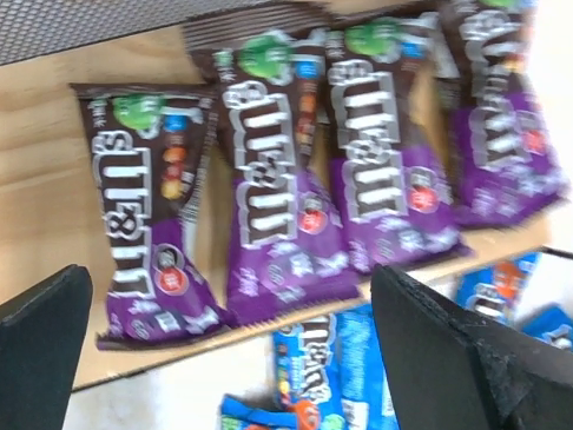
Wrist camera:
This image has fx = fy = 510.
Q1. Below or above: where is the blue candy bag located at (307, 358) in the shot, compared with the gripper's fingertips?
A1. Below.

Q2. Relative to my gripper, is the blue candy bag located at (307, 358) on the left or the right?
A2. Right.

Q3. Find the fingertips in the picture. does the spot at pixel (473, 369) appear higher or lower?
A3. Lower.

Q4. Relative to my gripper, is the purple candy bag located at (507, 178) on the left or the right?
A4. Right.

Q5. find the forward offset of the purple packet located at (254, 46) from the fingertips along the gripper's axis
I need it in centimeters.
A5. 10.2 cm.

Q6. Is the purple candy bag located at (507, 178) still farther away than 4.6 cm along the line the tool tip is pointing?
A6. Yes.

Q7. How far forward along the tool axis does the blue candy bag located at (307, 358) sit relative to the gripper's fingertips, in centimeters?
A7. 8.3 cm.

